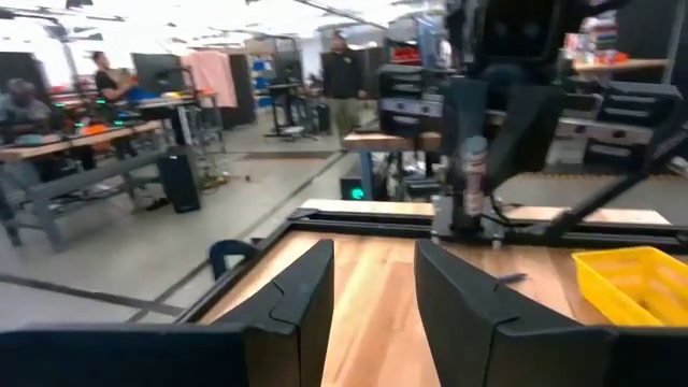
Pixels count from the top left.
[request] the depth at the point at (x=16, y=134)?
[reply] It's 276.0 centimeters away.
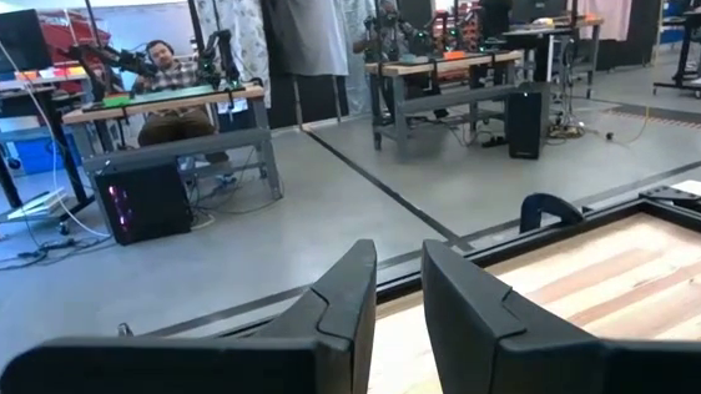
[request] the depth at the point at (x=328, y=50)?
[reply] It's 522.6 centimeters away.
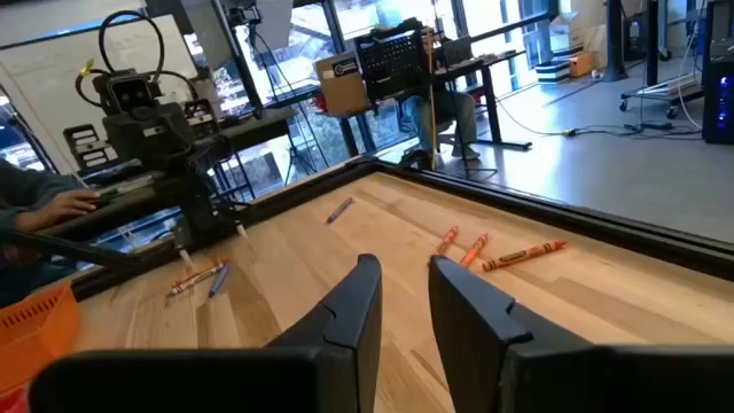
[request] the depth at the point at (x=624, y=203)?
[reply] It's 201.4 centimeters away.
